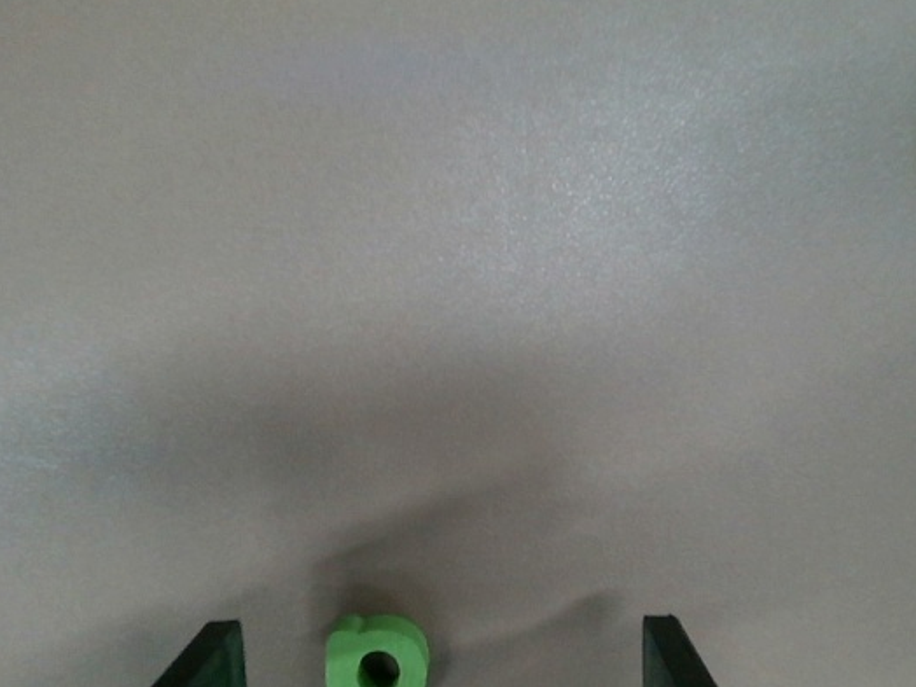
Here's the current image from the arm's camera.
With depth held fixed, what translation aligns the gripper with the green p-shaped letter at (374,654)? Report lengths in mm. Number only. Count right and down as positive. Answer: (-18, 8)
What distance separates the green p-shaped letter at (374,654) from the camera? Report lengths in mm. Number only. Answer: 168
